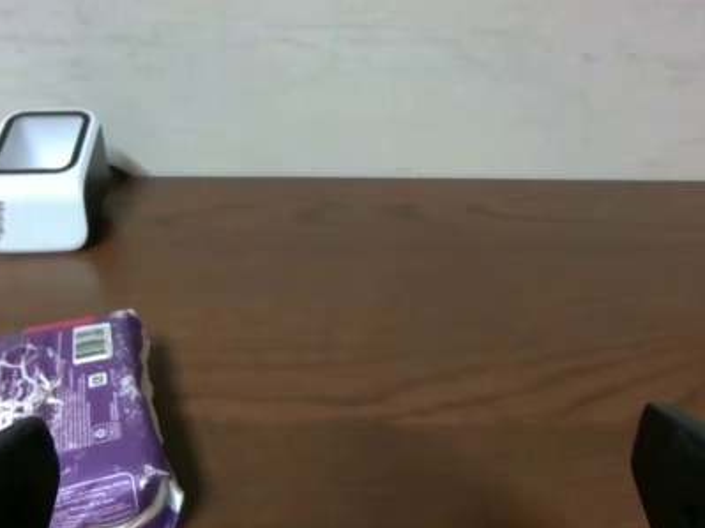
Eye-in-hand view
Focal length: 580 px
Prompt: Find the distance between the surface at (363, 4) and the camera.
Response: approx. 511 millimeters

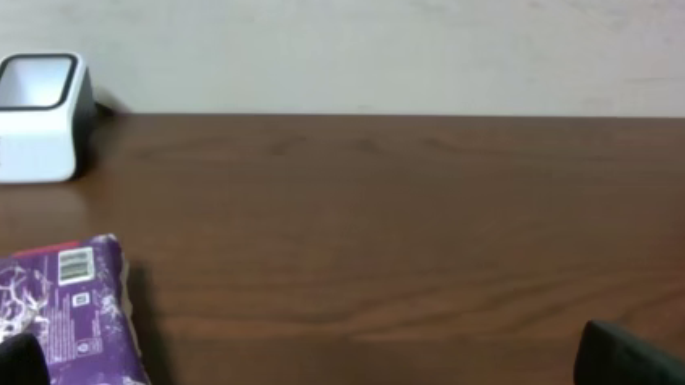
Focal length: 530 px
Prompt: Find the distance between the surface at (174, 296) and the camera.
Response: approx. 337 millimeters

